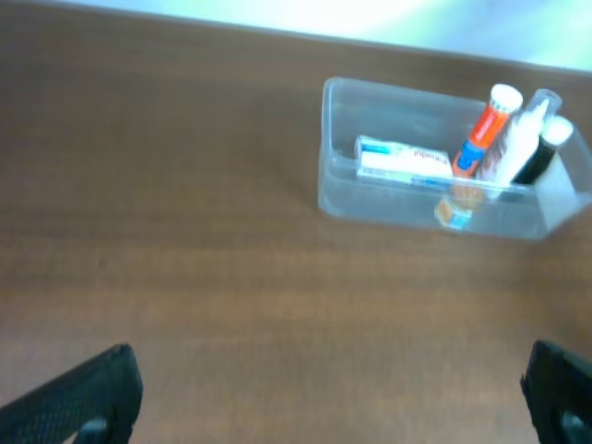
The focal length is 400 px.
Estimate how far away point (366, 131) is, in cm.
50.3
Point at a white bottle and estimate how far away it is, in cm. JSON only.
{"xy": [506, 158], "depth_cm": 47.4}
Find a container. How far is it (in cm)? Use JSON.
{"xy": [416, 117], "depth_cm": 49.0}
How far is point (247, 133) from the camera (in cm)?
51.2
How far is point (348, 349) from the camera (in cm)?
37.8
